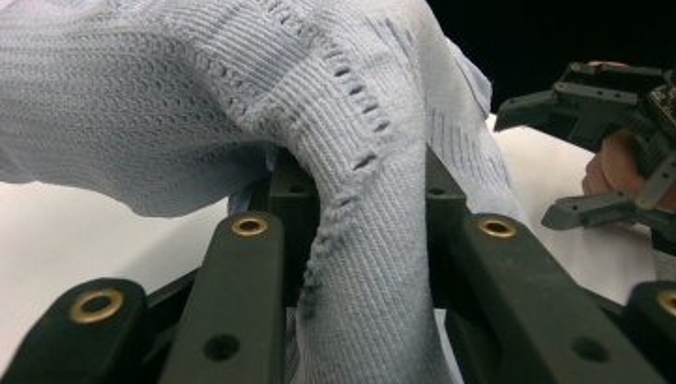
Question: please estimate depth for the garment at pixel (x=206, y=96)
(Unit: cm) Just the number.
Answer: 8.7

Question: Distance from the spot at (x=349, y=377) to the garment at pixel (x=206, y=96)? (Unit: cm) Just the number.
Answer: 6.3

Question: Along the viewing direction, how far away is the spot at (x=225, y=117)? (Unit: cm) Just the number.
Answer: 8.9

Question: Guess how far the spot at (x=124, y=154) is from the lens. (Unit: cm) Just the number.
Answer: 9.9

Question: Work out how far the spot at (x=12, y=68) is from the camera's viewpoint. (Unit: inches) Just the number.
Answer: 3.7

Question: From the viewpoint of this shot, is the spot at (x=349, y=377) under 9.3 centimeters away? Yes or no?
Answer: Yes.

